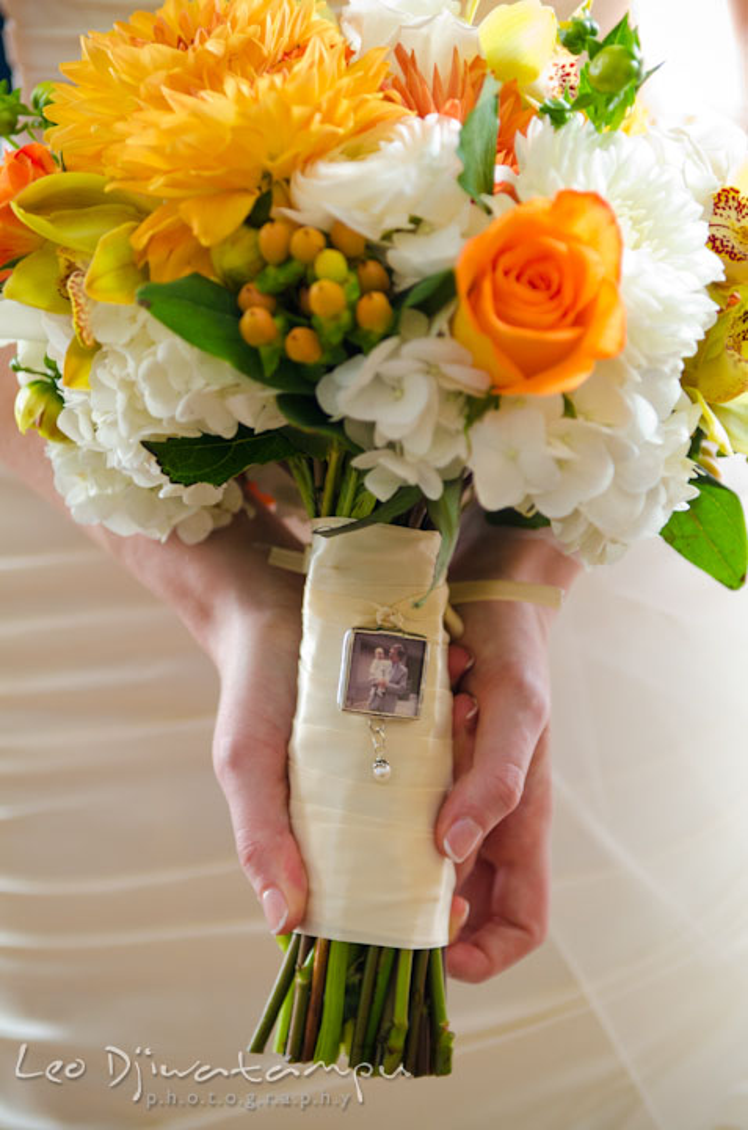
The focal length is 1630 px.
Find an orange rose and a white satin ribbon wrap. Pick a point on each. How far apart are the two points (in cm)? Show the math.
Orange rose: at (543, 294), depth ≈ 45.5 cm
White satin ribbon wrap: at (339, 754), depth ≈ 56.2 cm
Gap across the image ≈ 15.2 cm
Depth gap = 56.2 - 45.5 = 10.7 cm
Straight-line distance = √(gap across the image² + depth gap²) = √(15.2² + 10.7²) = 18.6 cm
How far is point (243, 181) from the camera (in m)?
0.48
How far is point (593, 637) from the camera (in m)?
0.78
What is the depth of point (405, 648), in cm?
56.4
